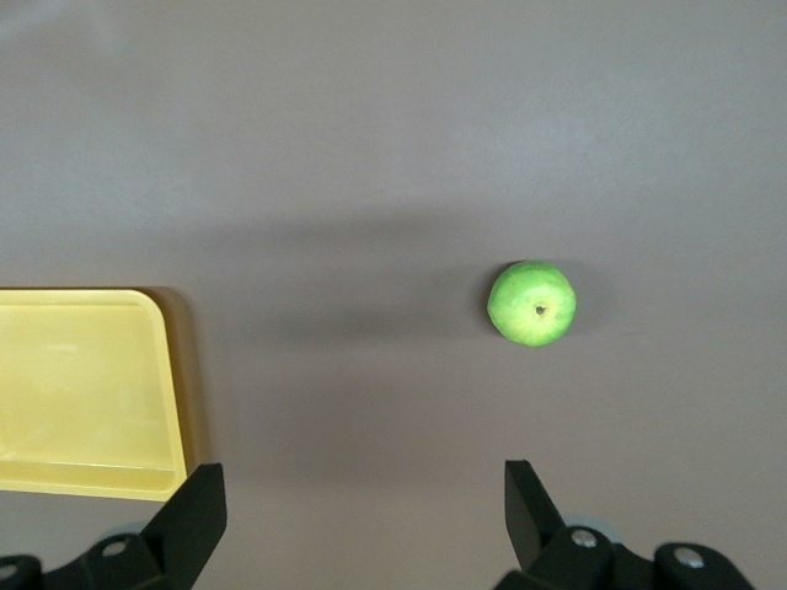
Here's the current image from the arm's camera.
In its own frame, the gripper should go toward the apple @ (x=531, y=306) by 130 mm right and 23 mm up.
The forward offset of the apple @ (x=531, y=306) from the gripper's fingertips along the tool axis is 249 mm.
